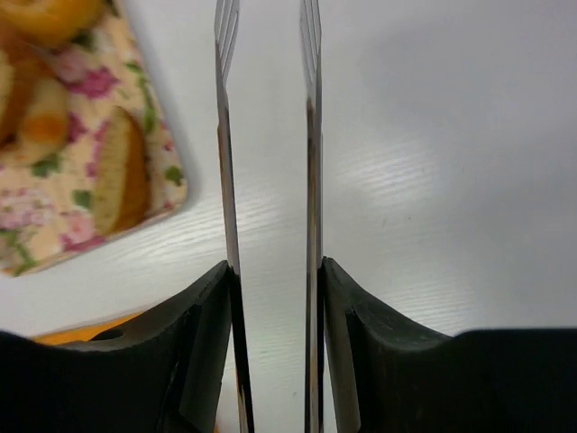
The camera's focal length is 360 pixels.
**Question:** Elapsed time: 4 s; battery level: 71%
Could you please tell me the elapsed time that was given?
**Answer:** The elapsed time given is 4 s.

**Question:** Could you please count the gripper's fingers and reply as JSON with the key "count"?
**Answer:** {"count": 2}

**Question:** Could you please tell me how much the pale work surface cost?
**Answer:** I'm sorry, but the price of the surface can't be told from a photo.

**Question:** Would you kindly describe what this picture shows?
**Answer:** A gripper with slim metallic fingers and a black base is held over a pale, shiny surface, with a floral-patterned tray holding brown and yellow bread-like items at the upper left and part of an orange object at the lower left.

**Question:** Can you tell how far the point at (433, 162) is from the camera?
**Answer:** 27.9 centimetres

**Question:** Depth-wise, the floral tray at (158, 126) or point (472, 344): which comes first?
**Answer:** point (472, 344)

